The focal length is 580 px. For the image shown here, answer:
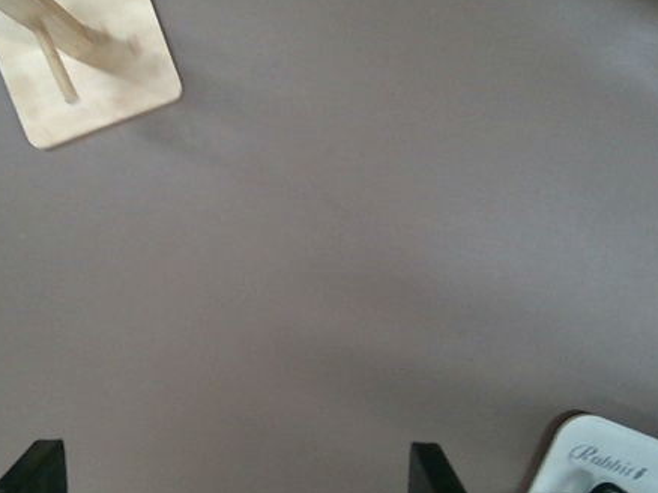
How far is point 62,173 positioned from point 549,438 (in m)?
0.58

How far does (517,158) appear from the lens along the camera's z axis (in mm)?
613

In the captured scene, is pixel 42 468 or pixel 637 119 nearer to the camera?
pixel 42 468

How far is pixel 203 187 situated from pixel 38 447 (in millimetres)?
460

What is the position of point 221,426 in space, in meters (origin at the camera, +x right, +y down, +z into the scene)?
(-0.114, 0.191, 0.608)

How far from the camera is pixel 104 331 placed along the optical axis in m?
0.58

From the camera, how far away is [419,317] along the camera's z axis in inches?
24.39

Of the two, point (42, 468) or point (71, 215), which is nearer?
point (42, 468)

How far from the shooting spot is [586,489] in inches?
25.84

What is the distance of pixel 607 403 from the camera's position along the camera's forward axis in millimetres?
653

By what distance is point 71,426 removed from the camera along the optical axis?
590mm

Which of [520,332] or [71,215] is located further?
[520,332]

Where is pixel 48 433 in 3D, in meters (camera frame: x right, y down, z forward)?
(-0.297, 0.199, 0.588)

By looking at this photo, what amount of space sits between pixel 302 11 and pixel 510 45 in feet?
0.69

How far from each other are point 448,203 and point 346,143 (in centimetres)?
12.2

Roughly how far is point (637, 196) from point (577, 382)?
205mm

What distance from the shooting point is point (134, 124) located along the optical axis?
0.57m

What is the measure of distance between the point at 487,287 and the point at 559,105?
0.648 ft

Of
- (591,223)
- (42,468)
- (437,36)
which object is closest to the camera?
(42,468)

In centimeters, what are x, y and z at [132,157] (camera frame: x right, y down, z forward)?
(-19.7, -9.0, 56.9)

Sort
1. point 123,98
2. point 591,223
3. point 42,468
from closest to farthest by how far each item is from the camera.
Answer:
point 42,468, point 123,98, point 591,223

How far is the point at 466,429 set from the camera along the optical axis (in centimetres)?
63.8

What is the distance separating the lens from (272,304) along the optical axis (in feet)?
1.97
